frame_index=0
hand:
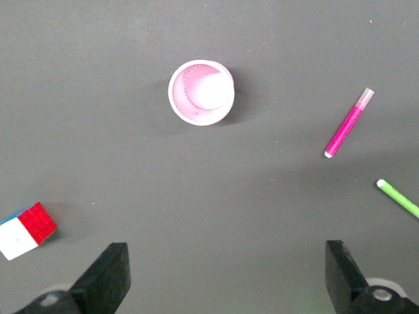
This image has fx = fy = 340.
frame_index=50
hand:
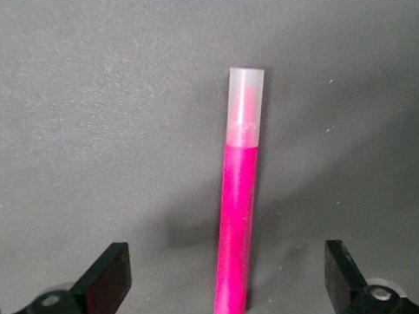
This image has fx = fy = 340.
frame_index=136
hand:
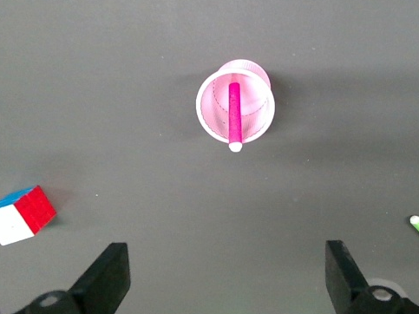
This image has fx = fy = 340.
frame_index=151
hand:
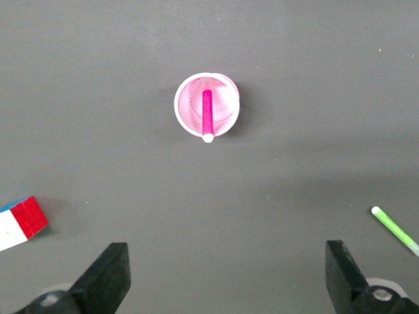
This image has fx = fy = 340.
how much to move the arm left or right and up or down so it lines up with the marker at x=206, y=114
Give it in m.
left by 0.050 meters, up by 0.065 meters
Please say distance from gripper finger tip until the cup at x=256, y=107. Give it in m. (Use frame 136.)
0.333 meters
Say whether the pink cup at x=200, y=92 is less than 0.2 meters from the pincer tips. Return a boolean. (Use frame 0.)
false
